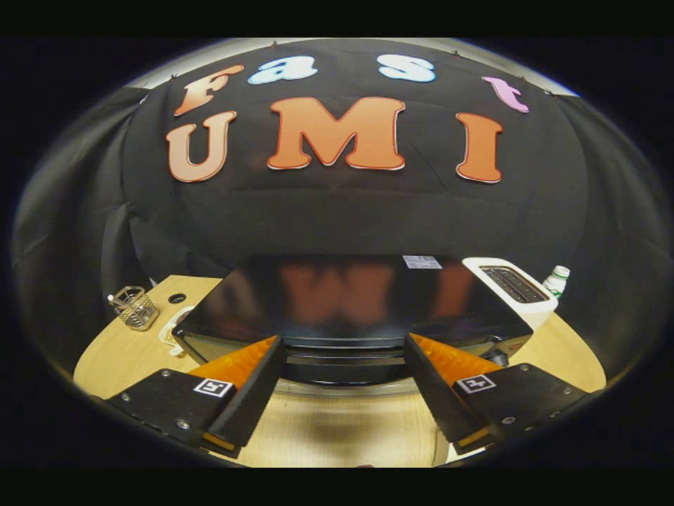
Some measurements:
### For this image, is the camera closer to the white slot toaster seen at [510, 284] or not, when compared with the wooden table seen at [338, 429]?
no

### Can you tell how far the spot at pixel [338, 431] is from the camera? In centimetres, please. Reply in plain English.
Looking through the camera, the spot at pixel [338, 431] is about 21.5 cm away.

### depth from camera for the black toaster oven seen at [345, 295]
In centimetres, please. Reply in plain English.
The black toaster oven seen at [345, 295] lies at roughly 24.6 cm from the camera.

### Of the spot at pixel [369, 354] and the spot at pixel [175, 244], which one is farther from the camera? Reply in plain English.
Between the spot at pixel [175, 244] and the spot at pixel [369, 354], the more distant from the lens is the spot at pixel [175, 244].

### Let me know the depth of the spot at pixel [491, 394]. In centimetres, please. Reply in plain English.
Along the camera's viewing axis, the spot at pixel [491, 394] is 5.6 cm out.

